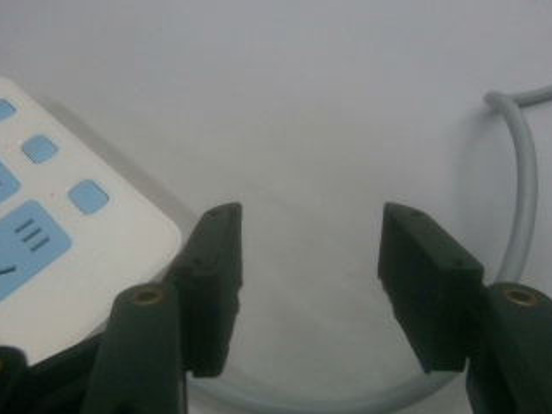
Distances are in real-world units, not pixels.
The vector from point x=142, y=168 to point x=207, y=180 has a length of 38 mm.
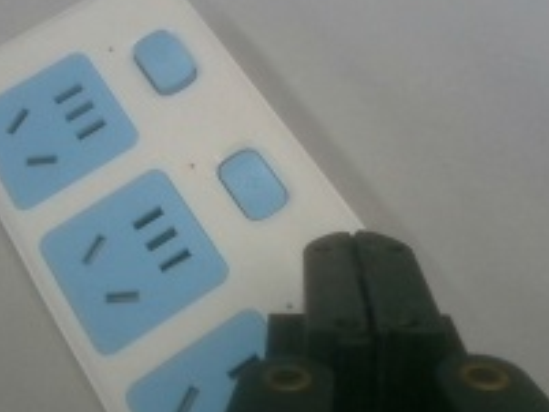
The vector from point x=42, y=203 to point x=432, y=214 has a length of 103 mm.
